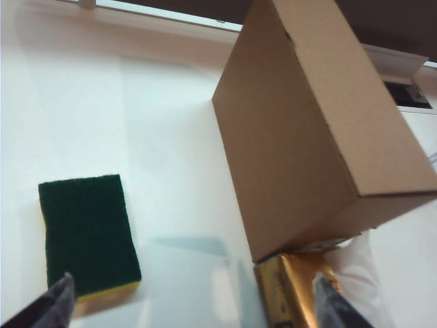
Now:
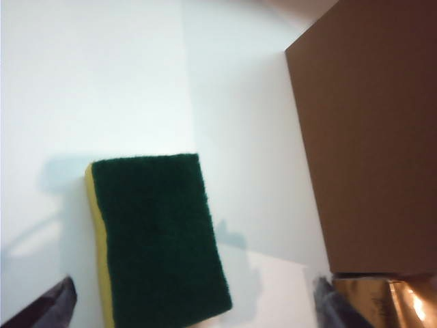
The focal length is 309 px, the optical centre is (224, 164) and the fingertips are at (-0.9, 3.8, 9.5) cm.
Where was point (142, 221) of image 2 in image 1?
[73, 221]
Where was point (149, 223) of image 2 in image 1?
[78, 222]
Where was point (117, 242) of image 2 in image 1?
[54, 236]
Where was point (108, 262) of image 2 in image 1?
[46, 249]
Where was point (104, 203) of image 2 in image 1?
[46, 210]
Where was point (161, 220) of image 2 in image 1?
[87, 219]
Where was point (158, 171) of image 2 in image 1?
[87, 187]
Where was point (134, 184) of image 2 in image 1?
[67, 196]
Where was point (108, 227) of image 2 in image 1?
[48, 226]
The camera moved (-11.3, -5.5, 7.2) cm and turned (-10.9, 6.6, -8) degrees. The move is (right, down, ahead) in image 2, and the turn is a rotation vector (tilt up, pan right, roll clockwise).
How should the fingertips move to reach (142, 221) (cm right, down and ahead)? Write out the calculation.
Same point in image 1: (73, 221)
Lens distortion: small
With the camera's turn undone = (73, 221) rotated by (10.9, -6.6, 8) degrees = (25, 138)
Parallax in x = 25 - 142 = -117 px
Pixels from centre = 25 - 224 = -199 px
Depth = (focal length * move right - pixels from centre * move ahead) / parallax = (309 * (-11.3) - (-199) * 7.2) / (-117) = (-3491.7 - (-1432.8)) / (-117) = -2058.9 / (-117) = 17.6 cm
Right of the camera = (x - centre x) * depth / focal length = (142 - 224) * 17.6 / 309 = -4.7 cm
Down from the camera = (y - centre y) * depth / focal length = (221 - 164) * 17.6 / 309 = 3.2 cm
From the fingertips = (right, down, depth) - fingertips = (-4.7, 3.2, 17.6) - (-0.9, 3.8, 9.5) = (-3.8, -0.6, 8.1) cm
Between the fingers? no
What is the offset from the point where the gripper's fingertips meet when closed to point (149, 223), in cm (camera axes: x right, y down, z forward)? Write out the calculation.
Same point in image 1: (78, 222)
Lens distortion: small
With the camera's turn undone = (78, 222) rotated by (10.9, -6.6, 8) degrees = (31, 140)
Parallax in x = 31 - 149 = -118 px
Pixels from centre = 31 - 224 = -193 px
Depth = (focal length * move right - pixels from centre * move ahead) / parallax = (309 * (-11.3) - (-193) * 7.2) / (-118) = (-3491.7 - (-1389.6)) / (-118) = -2102.1 / (-118) = 17.8 cm
Right of the camera = (x - centre x) * depth / focal length = (149 - 224) * 17.8 / 309 = -4.3 cm
Down from the camera = (y - centre y) * depth / focal length = (223 - 164) * 17.8 / 309 = 3.4 cm
From the fingertips = (right, down, depth) - fingertips = (-4.3, 3.4, 17.8) - (-0.9, 3.8, 9.5) = (-3.4, -0.4, 8.3) cm
Between the fingers? no
